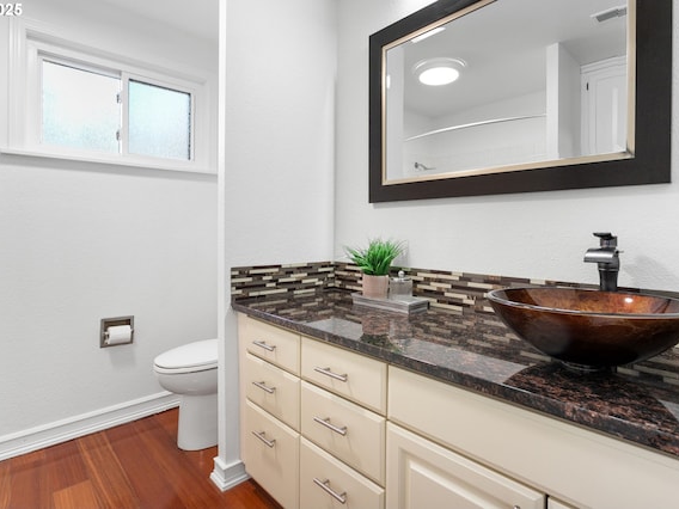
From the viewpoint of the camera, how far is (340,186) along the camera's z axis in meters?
2.03

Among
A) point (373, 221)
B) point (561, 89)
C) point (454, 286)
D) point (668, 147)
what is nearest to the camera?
point (668, 147)

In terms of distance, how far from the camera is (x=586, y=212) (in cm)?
115

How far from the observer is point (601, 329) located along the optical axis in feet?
2.21

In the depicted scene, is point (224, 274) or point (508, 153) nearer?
point (508, 153)

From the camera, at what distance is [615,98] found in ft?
3.52

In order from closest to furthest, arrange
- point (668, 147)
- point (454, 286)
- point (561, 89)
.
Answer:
point (668, 147) < point (561, 89) < point (454, 286)

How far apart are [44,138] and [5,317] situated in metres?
0.97

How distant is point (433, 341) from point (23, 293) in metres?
2.12

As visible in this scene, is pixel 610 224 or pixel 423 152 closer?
pixel 610 224

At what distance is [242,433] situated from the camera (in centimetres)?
169

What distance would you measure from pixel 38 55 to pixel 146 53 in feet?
1.79

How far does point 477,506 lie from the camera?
2.66 ft

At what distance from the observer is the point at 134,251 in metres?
2.33

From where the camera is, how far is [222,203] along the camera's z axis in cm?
164

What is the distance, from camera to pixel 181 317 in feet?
8.30

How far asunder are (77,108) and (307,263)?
1657 millimetres

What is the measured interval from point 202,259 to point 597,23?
2.40 m

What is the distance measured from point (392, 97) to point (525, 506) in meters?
1.57

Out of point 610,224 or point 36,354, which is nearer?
point 610,224

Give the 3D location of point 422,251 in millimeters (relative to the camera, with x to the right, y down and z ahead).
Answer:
(362, -13, 1619)

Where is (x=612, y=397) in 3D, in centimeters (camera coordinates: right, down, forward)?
(50, 26, 68)

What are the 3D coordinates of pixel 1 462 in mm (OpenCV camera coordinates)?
(-1654, 1023, 1892)
